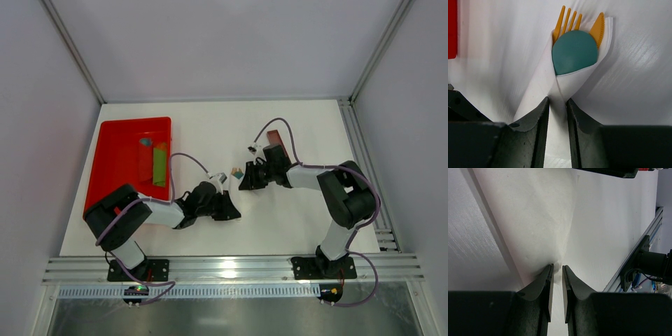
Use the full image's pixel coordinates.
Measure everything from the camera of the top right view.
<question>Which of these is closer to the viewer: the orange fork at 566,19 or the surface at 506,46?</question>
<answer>The orange fork at 566,19</answer>
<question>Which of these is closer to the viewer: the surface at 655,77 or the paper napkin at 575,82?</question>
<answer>The surface at 655,77</answer>
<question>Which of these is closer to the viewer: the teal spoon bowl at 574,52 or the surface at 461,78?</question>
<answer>The teal spoon bowl at 574,52</answer>
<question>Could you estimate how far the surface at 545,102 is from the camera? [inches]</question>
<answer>4.9 in</answer>
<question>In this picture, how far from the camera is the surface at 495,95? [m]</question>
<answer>0.246 m</answer>
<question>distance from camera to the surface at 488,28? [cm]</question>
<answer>21.5 cm</answer>
